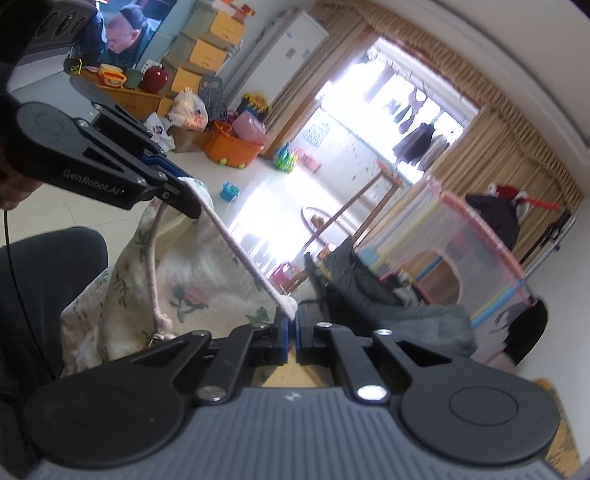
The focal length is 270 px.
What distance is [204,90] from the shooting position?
2.00 metres

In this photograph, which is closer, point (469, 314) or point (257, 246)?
point (469, 314)

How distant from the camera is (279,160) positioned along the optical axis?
10.929 feet

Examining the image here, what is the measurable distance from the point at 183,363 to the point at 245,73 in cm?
299.9

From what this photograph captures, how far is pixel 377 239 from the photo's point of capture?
2.32 m

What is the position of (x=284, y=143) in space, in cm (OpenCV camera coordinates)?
(-8.9, -132.9, 333.0)

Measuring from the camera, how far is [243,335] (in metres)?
0.09

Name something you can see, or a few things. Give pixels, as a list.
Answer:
- floral garment (192, 281)

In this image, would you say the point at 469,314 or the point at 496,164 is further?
the point at 496,164

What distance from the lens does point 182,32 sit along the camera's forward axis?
1598 mm

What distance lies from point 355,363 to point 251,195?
234.9cm

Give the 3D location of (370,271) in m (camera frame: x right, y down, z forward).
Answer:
(0.421, 0.132, 1.424)

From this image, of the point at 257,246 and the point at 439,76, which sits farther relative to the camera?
the point at 439,76

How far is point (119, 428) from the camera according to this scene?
0.04 m

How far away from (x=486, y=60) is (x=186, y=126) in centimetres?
308.7

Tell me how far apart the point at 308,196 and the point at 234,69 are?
69.28 inches

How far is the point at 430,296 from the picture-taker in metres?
2.61

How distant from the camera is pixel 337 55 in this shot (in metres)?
2.66
